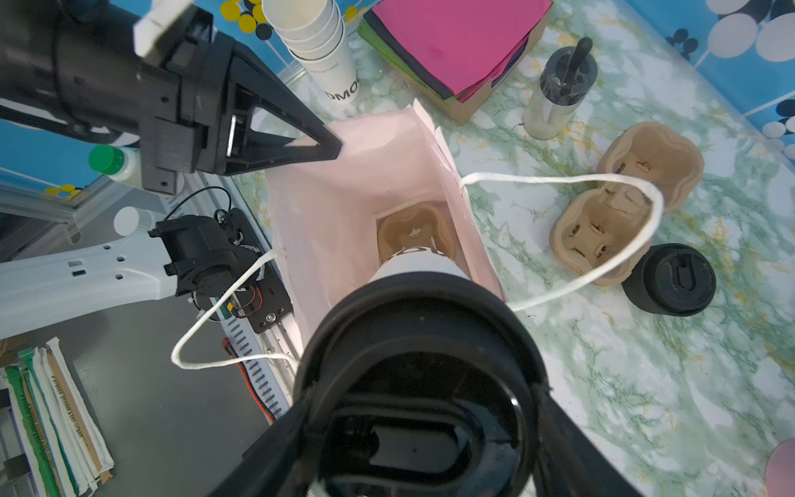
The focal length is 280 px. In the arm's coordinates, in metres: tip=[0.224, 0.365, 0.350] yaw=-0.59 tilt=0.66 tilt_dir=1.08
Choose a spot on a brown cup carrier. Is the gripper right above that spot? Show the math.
Brown cup carrier: pixel (413, 228)
Where the gripper would land: (433, 320)
Error right in the image ≈ -0.030 m
Error up in the image ≈ 0.131 m
Image right, in the arm's axes = (cos(yaw), sin(yaw)) = (cos(-0.59), sin(-0.59)) = (0.831, -0.556)
Image up, in the arm's axes = (-sin(yaw), cos(yaw)) = (0.556, 0.831)
Move = error right * image right + error up * image up = -0.030 * (0.831, -0.556) + 0.131 * (0.556, 0.831) = (0.048, 0.126) m
Target = tip + move = (0.224, 0.365) + (0.048, 0.126) = (0.272, 0.491) m
Distance to move = sqrt(0.048^2 + 0.126^2) = 0.135 m
Lined up (within 0.02 m)? 0.135 >= 0.02, so no
